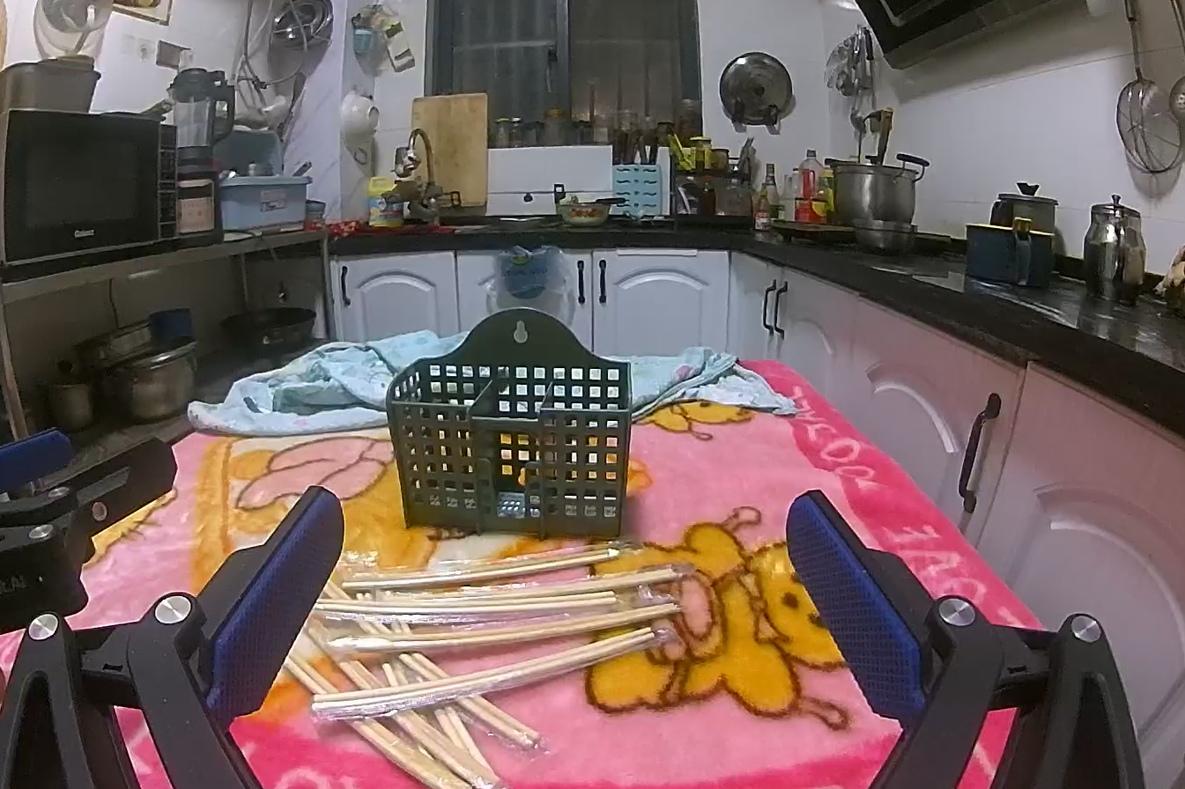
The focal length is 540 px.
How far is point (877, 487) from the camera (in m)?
0.415
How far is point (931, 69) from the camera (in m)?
1.140
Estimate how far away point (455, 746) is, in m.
0.201
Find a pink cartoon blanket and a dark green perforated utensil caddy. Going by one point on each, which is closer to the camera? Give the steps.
Pink cartoon blanket: pixel (690, 777), depth: about 18.6 cm
Dark green perforated utensil caddy: pixel (508, 432), depth: about 38.6 cm
Compare the depths: 18.6 < 38.6
Closer to the camera: pink cartoon blanket
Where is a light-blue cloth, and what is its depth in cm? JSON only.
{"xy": [332, 388], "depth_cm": 64.0}
